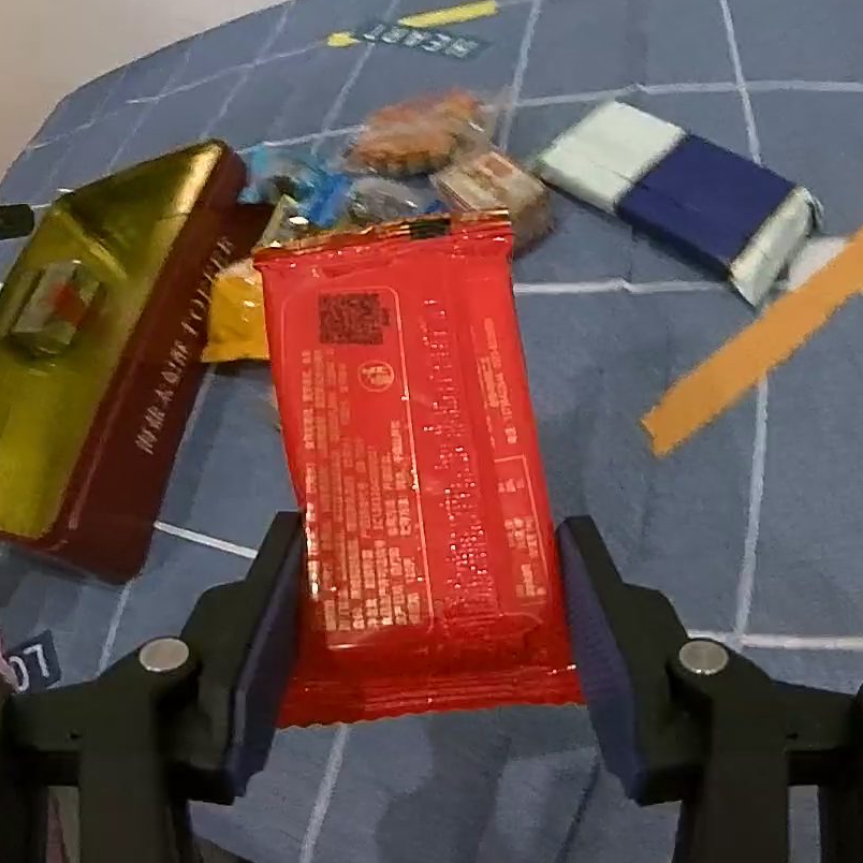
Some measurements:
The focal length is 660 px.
Question: Is the red snack packet seen at x=434, y=587 small enough across to fit a 7 cm opening? Yes or no?
Answer: yes

Question: Depth estimate for the red snack packet seen at x=434, y=587, please. (in centimeters) Roughly is fine. Digits only.
Answer: 11

